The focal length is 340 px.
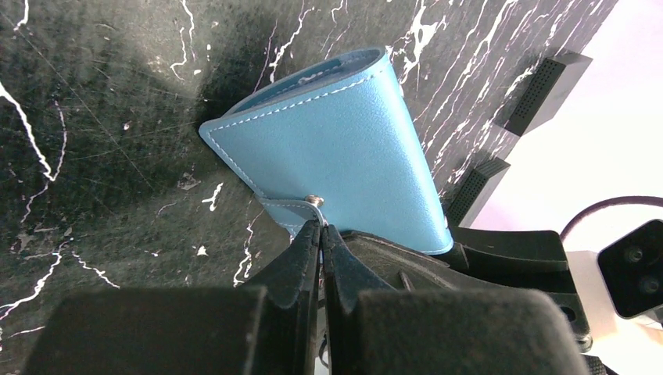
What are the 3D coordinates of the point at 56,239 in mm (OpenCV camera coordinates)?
(-92, 17, 115)

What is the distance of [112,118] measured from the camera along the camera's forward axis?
105mm

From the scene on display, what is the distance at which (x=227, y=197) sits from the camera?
163 millimetres

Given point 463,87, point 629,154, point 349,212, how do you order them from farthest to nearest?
point 629,154
point 463,87
point 349,212

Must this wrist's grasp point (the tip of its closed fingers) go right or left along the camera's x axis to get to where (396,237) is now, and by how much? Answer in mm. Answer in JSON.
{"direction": "right", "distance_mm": 36}

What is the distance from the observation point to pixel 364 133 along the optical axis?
11.9 cm

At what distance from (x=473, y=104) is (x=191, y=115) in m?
0.285

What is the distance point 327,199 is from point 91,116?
0.089 metres

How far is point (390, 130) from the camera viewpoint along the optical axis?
11.7 cm

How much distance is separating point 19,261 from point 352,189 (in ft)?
0.390

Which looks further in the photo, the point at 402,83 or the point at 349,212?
the point at 402,83

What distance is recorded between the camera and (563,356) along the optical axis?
3.0 centimetres

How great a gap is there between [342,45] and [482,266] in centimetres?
13.6

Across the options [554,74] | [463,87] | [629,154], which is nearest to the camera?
[463,87]

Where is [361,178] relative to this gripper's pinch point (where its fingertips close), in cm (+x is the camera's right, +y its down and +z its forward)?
(1.7, -2.3, -1.4)

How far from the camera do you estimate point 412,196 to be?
14.0cm

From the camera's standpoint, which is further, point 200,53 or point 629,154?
point 629,154

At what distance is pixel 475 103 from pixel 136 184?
30.9 centimetres

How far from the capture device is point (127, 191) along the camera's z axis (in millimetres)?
123

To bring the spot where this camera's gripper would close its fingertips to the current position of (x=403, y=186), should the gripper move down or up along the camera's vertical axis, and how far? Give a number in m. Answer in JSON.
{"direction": "up", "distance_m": 0.019}

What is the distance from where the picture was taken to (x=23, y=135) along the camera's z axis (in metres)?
0.091

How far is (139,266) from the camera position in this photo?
5.84 inches

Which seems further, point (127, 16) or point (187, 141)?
point (187, 141)

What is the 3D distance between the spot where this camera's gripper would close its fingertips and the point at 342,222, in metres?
0.014

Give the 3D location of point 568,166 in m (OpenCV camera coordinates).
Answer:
(0.420, -0.043, 0.577)

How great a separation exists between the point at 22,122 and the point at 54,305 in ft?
0.257

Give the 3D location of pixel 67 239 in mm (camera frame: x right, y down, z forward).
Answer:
(-91, 17, 118)
